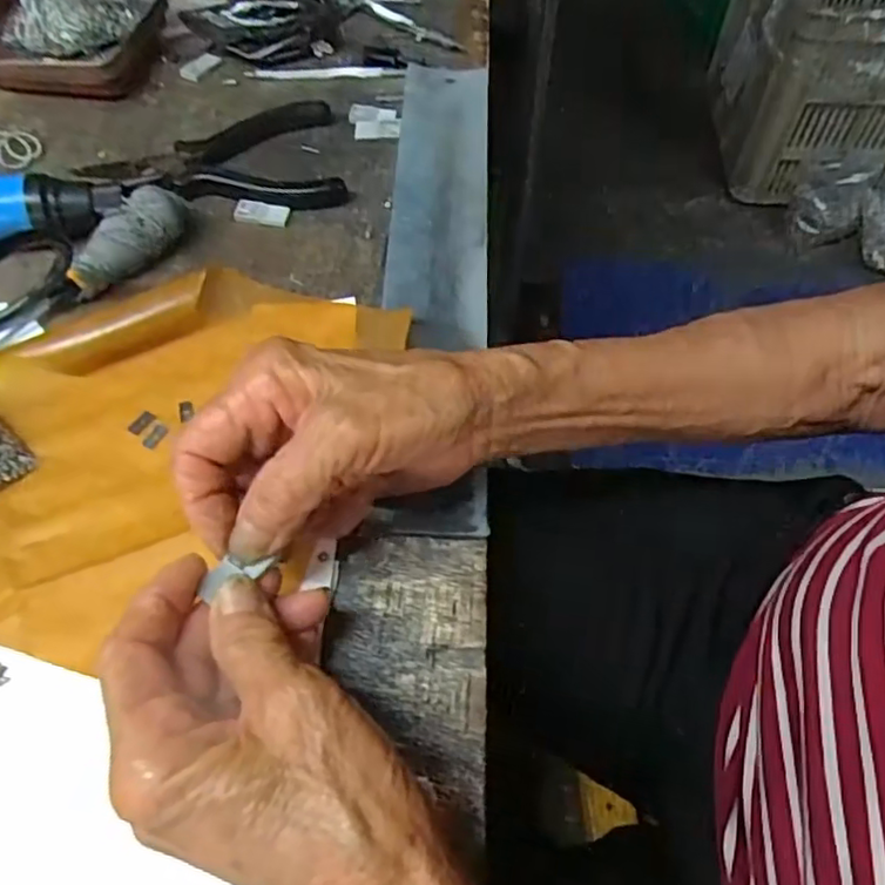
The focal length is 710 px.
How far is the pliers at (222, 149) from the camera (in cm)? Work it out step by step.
Opposite edges: (74, 173), (333, 121)
Real size parallel to the image plane ≈ 15.2 cm
Apparent size = √((333 - 74)² + (173 - 121)²) = 264 px
Depth = focal length · real size / apparent size = 710 · 15.2 / 264 = 40.9 cm
